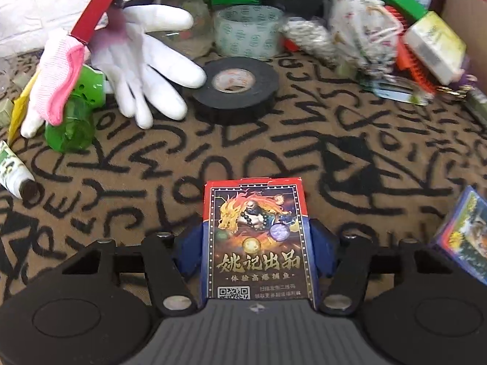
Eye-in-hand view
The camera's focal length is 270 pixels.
If the camera were centred on the white glove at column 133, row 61 and should pan to centre the black tape roll at column 237, row 94, which pan direction would be an error, right or left?
A. left
B. right
-> A. left
From the camera's view, would pushing the patterned tape roll at column 245, row 31 on its left side make it slide toward the white glove?
A. yes
B. no
-> B. no
If detections are sorted by top-left-origin y in descending order, which comes first, the patterned tape roll at column 245, row 31 or the black tape roll at column 237, row 94?
A. the patterned tape roll
B. the black tape roll
-> B. the black tape roll
